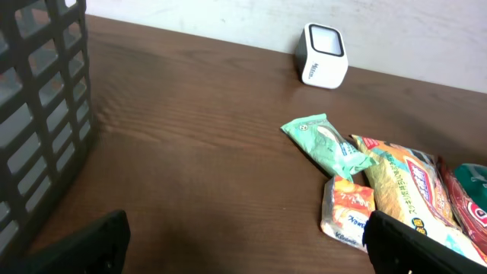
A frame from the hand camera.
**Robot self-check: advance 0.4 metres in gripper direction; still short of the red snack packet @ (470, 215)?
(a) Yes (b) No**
(b)

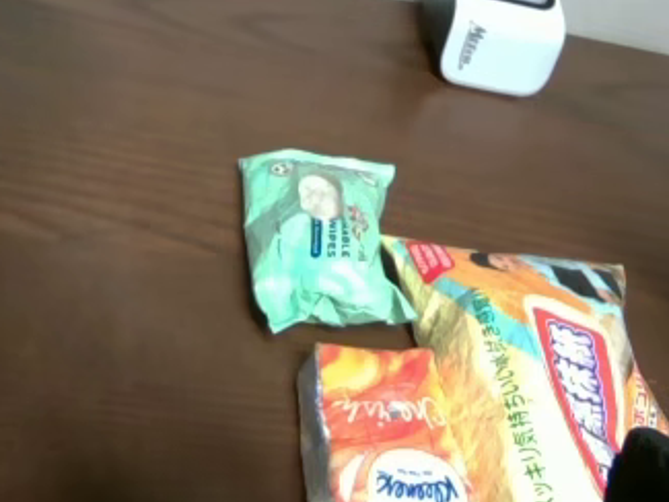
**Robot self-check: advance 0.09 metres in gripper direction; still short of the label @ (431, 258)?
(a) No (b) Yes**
(b)

